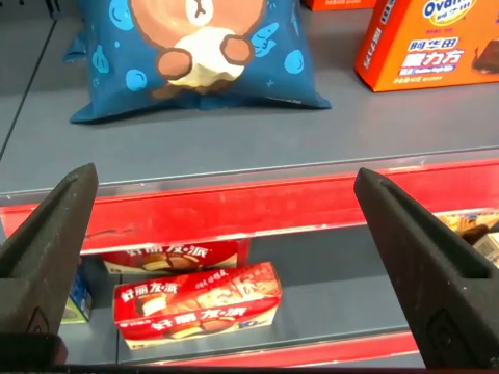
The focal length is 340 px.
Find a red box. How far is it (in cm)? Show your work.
Pixel: (197, 301)
Edge pixels: (114, 318), (281, 291)
Size in the image = √((281 − 114)² + (318 − 291)²) = 169 px
Actual size ≈ 23.4 cm
Distance = focal length × actual size ÷ size in the image = 340 × 23.4 ÷ 169 = 47.1 cm
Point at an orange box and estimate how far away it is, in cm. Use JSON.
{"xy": [455, 42], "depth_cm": 26.0}
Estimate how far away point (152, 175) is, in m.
0.231
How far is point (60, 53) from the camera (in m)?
0.348
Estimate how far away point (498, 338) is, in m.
0.063
